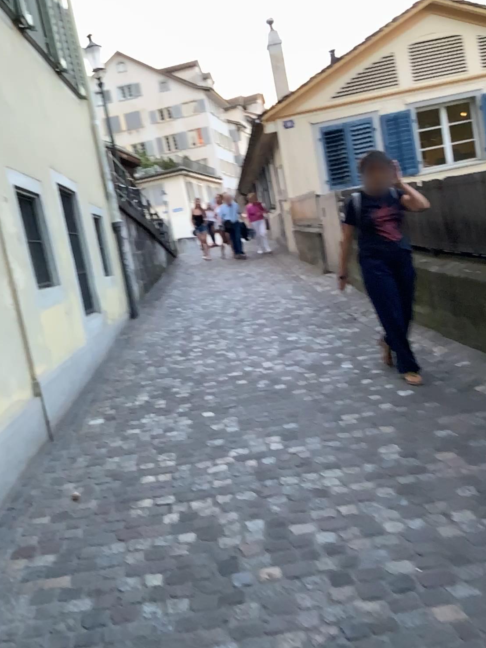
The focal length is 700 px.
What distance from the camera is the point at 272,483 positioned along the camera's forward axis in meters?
3.42

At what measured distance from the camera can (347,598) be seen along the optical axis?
2.38m

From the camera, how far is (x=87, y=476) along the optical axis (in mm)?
3831

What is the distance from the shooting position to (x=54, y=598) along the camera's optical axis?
8.63ft

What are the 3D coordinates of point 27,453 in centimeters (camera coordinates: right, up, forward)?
(-129, -78, 423)

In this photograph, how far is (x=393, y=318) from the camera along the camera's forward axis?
4.87 meters

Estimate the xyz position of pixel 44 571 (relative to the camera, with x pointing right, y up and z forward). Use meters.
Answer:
(-0.80, -1.00, 2.84)

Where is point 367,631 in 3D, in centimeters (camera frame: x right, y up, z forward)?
(39, -95, 219)

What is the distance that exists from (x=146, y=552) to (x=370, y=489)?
1.03 meters

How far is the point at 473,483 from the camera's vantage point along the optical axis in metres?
3.11

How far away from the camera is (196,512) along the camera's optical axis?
3201 millimetres

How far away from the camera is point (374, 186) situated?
4.70 meters

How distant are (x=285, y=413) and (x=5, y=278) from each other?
2.00m

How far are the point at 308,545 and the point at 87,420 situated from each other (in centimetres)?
253

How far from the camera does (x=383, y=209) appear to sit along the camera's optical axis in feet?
15.7
